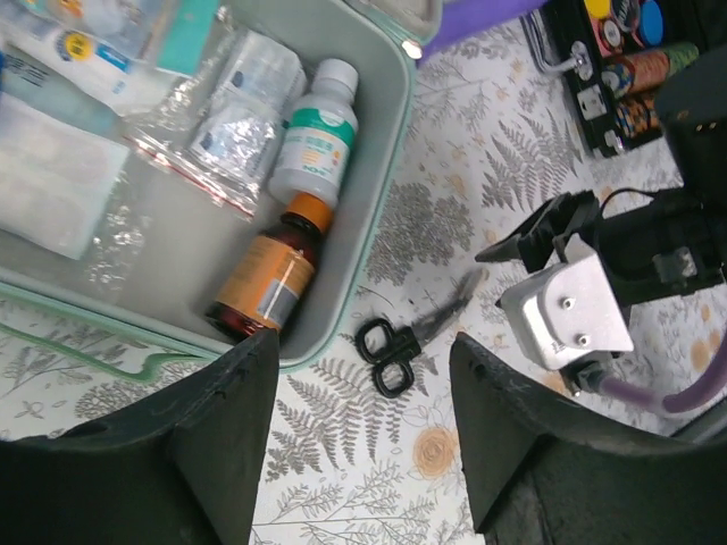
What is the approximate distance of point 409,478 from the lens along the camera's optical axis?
0.376 m

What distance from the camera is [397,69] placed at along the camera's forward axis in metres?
0.312

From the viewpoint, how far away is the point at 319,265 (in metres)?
0.313

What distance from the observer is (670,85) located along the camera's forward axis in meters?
0.224

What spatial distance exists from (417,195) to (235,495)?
13.08 inches

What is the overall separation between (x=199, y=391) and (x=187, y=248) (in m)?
0.232

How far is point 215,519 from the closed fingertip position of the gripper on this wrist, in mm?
71

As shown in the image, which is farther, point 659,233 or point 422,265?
point 422,265

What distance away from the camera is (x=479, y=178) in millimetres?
441

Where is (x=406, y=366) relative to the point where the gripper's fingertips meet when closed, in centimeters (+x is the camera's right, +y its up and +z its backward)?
(3.4, -5.3, -23.1)

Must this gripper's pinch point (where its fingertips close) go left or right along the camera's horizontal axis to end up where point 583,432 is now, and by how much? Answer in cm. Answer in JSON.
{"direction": "right", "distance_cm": 3.4}

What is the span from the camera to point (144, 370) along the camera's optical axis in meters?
0.284

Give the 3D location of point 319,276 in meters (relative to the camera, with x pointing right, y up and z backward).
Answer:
(-0.027, -0.002, -0.305)

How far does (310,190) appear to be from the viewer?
30.9 centimetres

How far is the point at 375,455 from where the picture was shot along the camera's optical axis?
0.365 meters

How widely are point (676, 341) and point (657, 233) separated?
1.250ft

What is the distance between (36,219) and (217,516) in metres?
0.229

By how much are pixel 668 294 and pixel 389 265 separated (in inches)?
7.52

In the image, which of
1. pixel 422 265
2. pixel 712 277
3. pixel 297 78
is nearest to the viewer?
pixel 712 277

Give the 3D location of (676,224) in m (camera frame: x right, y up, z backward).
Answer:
(0.168, 0.026, -0.258)

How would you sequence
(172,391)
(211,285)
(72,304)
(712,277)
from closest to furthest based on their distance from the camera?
(172,391) → (72,304) → (712,277) → (211,285)

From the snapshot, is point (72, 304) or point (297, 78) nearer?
point (72, 304)

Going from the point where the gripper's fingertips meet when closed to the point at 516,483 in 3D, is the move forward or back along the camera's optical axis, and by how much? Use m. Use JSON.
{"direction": "back", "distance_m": 0.070}

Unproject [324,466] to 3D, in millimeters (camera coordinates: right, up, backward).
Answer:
(-28, -137, -344)

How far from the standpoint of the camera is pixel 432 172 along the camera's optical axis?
0.416m

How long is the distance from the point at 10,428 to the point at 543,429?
294 mm

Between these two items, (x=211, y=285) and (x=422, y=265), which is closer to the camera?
(x=211, y=285)
